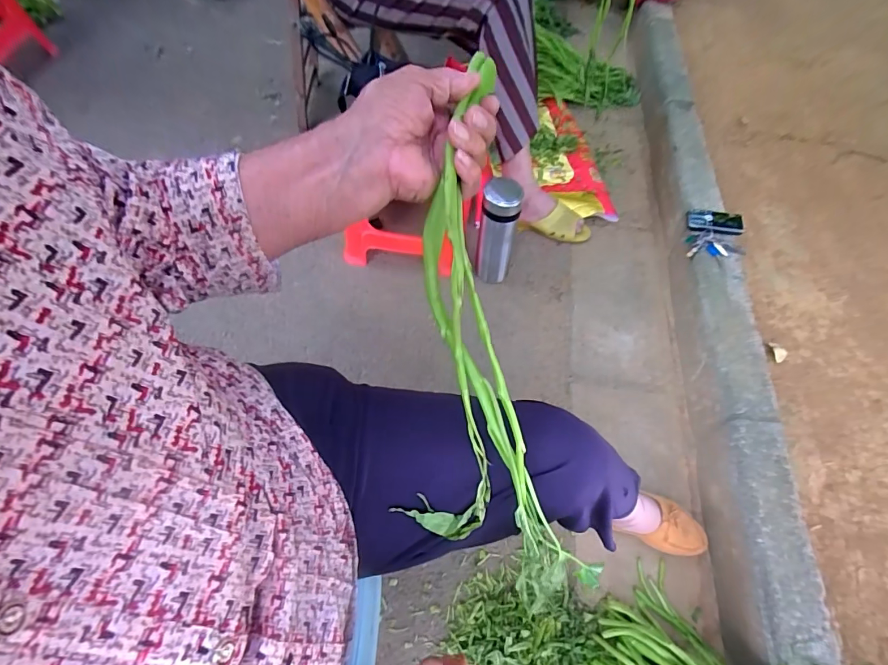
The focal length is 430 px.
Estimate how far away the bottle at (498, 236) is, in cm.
95.6
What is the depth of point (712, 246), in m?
0.925
